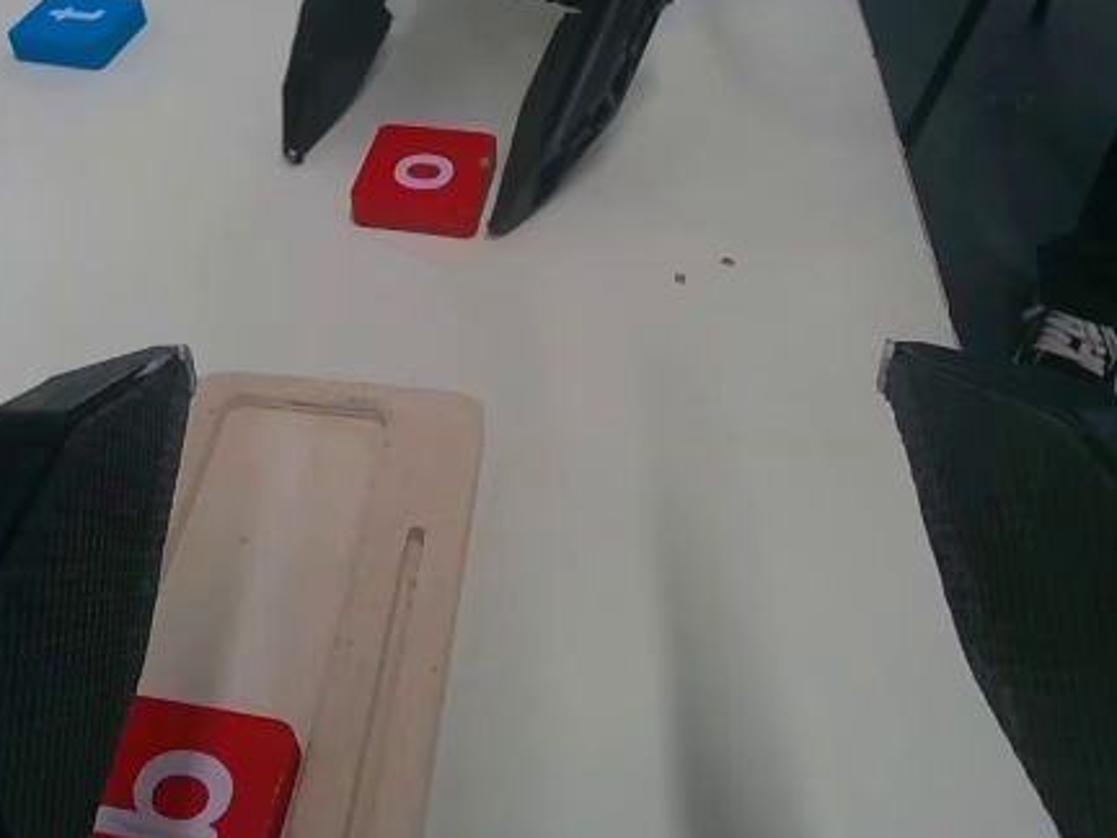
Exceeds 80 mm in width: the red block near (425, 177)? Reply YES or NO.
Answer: NO.
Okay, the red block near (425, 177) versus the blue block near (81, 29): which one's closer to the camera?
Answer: The red block.
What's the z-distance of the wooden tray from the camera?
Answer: ~177 mm.
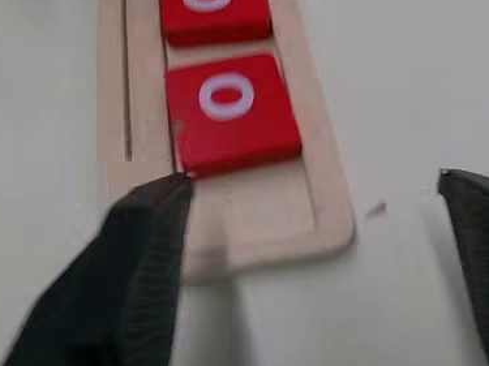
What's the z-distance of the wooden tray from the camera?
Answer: ~134 mm.
